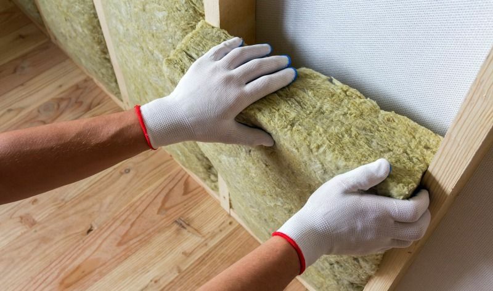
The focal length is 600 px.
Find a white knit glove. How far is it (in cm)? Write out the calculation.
Pixel: (355, 218)
Endpoints: (273, 234), (428, 203)
Size in pixels = √((428 - 273)² + (234 - 203)²) = 158 px
Physical size ≈ 19.4 cm
Distance = focal length × physical size / size in pixels = 600 × 19.4 / 158 = 73.7 cm
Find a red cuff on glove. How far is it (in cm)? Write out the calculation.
Pixel: (143, 125)
Endpoints: (135, 105), (153, 149)
Size in pixels = √((153 - 135)² + (149 - 105)²) = 48 px
Physical size ≈ 6.5 cm
Distance = focal length × physical size / size in pixels = 600 × 6.5 / 48 = 81.2 cm
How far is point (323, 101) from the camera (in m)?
0.770
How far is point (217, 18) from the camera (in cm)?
84.1
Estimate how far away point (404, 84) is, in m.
0.760
